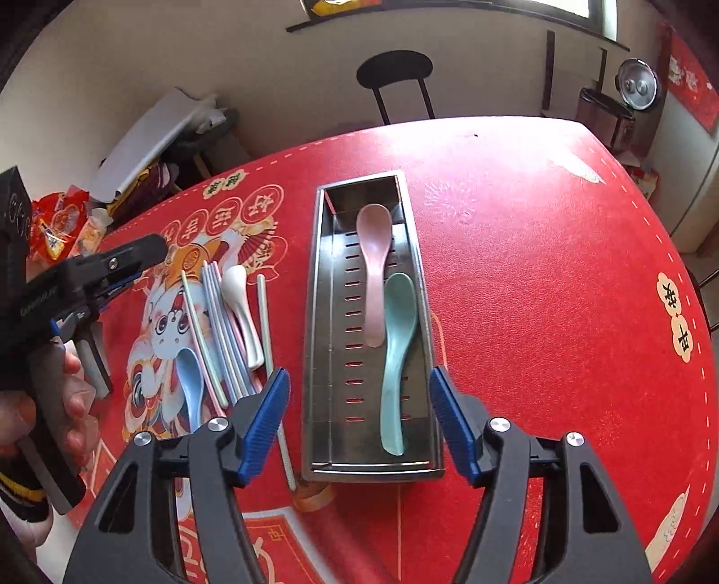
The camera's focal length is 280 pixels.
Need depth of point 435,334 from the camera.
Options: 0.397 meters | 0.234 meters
0.234 meters
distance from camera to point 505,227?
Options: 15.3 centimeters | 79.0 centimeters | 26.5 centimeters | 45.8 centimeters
26.5 centimeters
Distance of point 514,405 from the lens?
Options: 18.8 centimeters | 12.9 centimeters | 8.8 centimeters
18.8 centimeters
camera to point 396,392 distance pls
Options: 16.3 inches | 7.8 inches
7.8 inches
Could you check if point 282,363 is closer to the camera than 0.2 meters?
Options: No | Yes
No
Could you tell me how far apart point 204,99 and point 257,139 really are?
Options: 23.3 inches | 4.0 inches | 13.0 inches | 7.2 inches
13.0 inches
